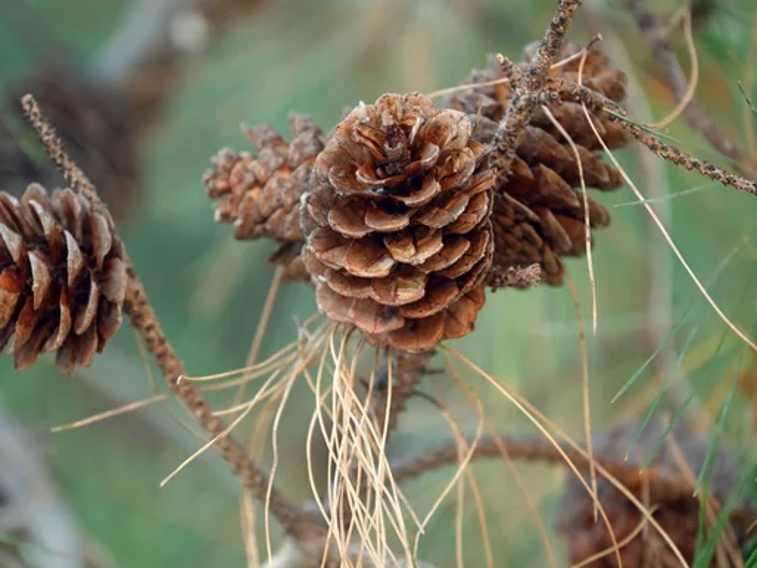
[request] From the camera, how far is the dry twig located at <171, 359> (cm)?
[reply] about 39 cm
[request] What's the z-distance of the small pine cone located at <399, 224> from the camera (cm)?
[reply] about 35 cm
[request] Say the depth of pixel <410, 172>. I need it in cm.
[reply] about 36 cm
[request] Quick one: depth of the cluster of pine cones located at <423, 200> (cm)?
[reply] about 35 cm
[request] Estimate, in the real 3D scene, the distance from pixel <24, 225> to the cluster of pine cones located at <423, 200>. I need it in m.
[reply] about 0.11 m
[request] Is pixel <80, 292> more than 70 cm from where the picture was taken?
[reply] no
